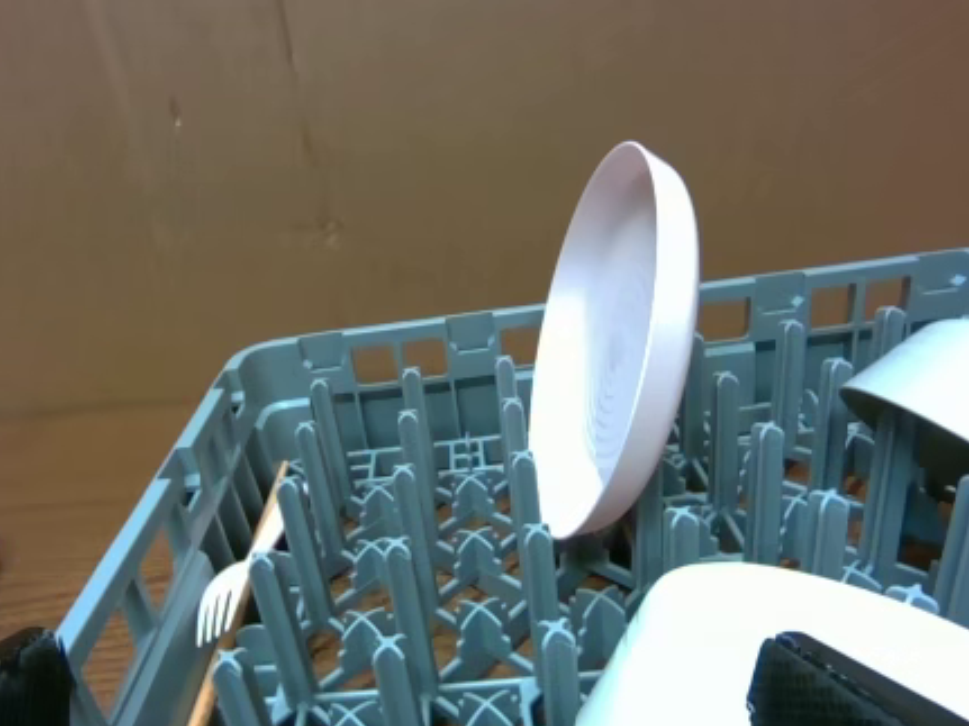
Is the fork at a distance of less than 0.11 m from the tips of the gripper fingers? Return a boolean.
Answer:
false
